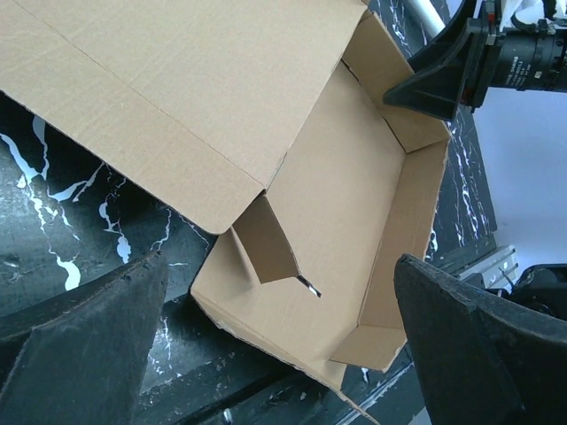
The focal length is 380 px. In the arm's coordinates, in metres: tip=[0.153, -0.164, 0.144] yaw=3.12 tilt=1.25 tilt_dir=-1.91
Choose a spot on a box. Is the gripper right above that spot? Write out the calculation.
Box: pixel (218, 93)
Where the gripper would land: (136, 281)
Error right in the image: about 0.022 m
Error up in the image: about 0.122 m
Image right, in the arm's axes = (cos(yaw), sin(yaw)) = (cos(3.12), sin(3.12)) = (-1.000, 0.022)
Image up, in the arm's axes = (-sin(yaw), cos(yaw)) = (-0.022, -1.000)
Move = error right * image right + error up * image up = 0.022 * (-1.000, 0.022) + 0.122 * (-0.022, -1.000) = (-0.025, -0.122) m
New position = tip + move = (0.153, -0.164) + (-0.025, -0.122) = (0.128, -0.286) m
Length of the move = sqrt((-0.025)^2 + (-0.122)^2) = 0.125 m
Lined up (within 0.02 m)? 0.125 >= 0.02, so no
